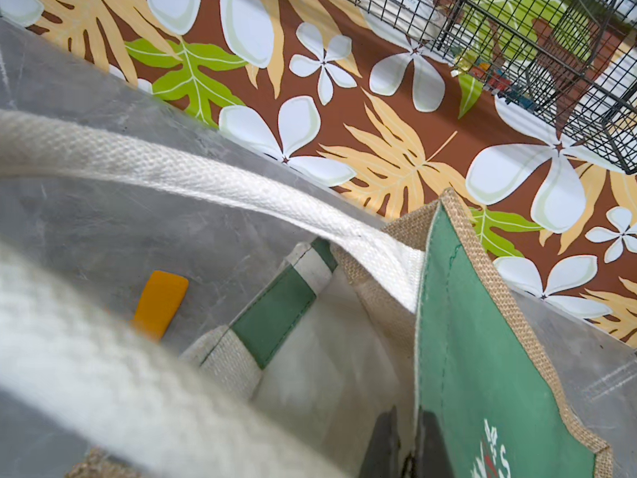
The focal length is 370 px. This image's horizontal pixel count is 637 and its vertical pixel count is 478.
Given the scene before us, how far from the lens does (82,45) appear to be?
636 millimetres

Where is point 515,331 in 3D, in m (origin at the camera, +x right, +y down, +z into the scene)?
(0.111, 0.049, 0.195)

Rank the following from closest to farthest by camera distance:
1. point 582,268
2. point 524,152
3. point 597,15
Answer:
point 597,15, point 524,152, point 582,268

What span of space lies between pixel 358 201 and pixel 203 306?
308mm

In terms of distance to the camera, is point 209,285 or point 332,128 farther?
point 332,128

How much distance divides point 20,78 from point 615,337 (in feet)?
3.249

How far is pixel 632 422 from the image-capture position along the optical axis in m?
0.473

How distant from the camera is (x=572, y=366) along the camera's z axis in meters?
0.509

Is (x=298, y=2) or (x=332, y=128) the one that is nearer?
(x=298, y=2)

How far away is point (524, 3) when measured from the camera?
38.0cm

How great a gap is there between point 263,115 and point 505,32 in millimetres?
362

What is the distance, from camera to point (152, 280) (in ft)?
1.320

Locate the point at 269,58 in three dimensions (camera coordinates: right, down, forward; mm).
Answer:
(-64, -236, 539)

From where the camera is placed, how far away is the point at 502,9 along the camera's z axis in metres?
0.392

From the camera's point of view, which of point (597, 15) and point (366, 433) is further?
point (597, 15)

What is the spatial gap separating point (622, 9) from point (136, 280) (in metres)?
0.558

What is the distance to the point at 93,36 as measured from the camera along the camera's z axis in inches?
24.44

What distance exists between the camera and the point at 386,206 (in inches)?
24.22

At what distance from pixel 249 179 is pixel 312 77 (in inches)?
17.59

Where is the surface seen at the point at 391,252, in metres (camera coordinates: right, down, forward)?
(0.032, 0.005, 0.156)

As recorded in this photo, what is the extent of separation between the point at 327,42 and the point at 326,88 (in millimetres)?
57

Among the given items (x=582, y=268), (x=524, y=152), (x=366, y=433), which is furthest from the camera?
(x=582, y=268)

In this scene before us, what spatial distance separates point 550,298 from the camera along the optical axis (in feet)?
1.990
